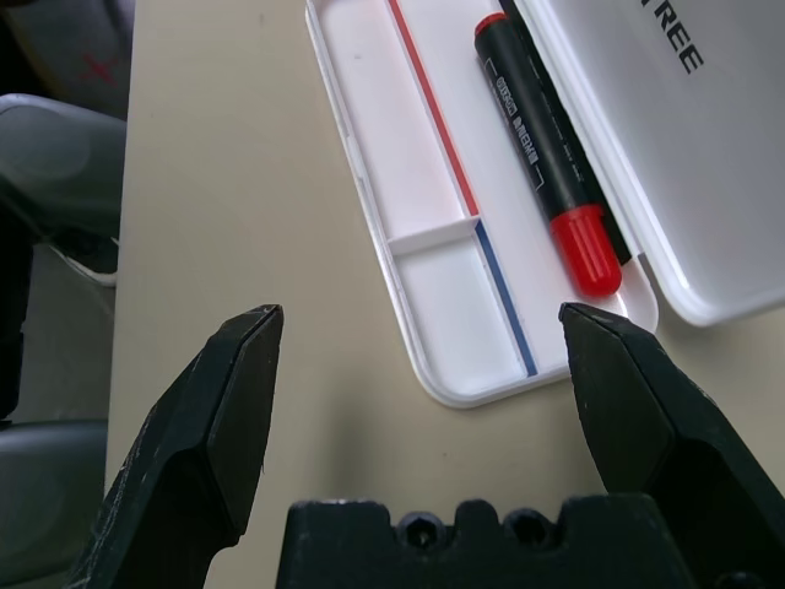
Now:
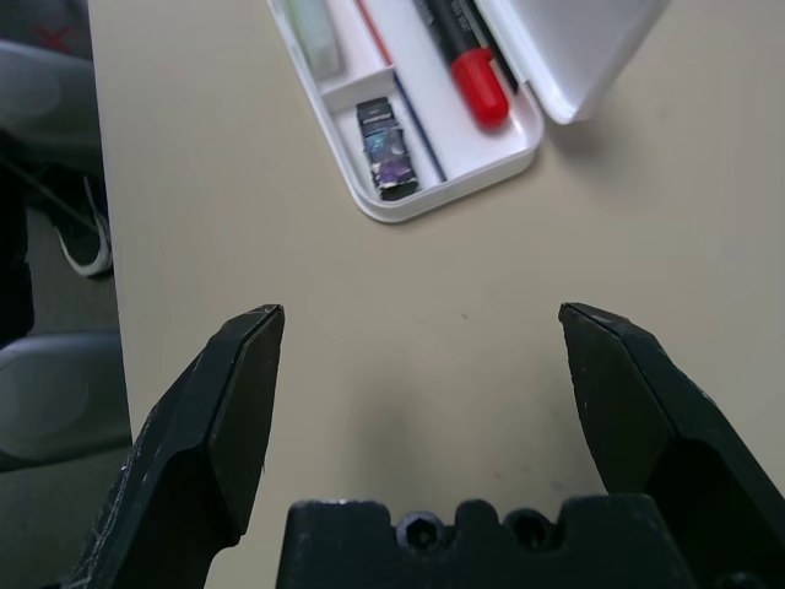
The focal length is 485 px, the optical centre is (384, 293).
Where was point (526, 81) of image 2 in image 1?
[641, 254]
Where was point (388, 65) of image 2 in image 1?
[473, 214]
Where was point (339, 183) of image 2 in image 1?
[397, 349]
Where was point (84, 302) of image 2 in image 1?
[86, 335]
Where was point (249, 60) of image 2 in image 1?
[304, 180]
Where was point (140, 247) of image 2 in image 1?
[143, 404]
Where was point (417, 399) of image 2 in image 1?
out of view
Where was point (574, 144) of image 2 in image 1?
[688, 329]
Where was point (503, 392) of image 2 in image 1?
out of view
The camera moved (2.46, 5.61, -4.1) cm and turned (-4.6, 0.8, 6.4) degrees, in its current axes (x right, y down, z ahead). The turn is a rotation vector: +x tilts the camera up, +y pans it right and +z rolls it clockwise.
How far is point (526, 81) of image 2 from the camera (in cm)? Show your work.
In image 1: (641, 254)
Lens distortion: small
Corrected for the turn = (641, 254) rotated by (4.6, -0.8, -6.4) degrees = (627, 187)
Shift in y = 187 - 81 = 106 px
Pixels from centre = 187 - 293 = -106 px
Depth = (focal length * move down - pixels from centre * move ahead) / shift = (485 * 5.61 - (-106) * (-4.1)) / 106 = (2720.85 - 434.6) / 106 = 2286.25 / 106 = 21.6 cm
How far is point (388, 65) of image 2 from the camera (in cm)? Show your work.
In image 1: (473, 214)
Lens distortion: small
Corrected for the turn = (473, 214) rotated by (4.6, -0.8, -6.4) degrees = (456, 164)
Shift in y = 164 - 65 = 99 px
Pixels from centre = 164 - 293 = -129 px
Depth = (focal length * move down - pixels from centre * move ahead) / shift = (485 * 5.61 - (-129) * (-4.1)) / 99 = (2720.85 - 528.9) / 99 = 2191.95 / 99 = 22.1 cm
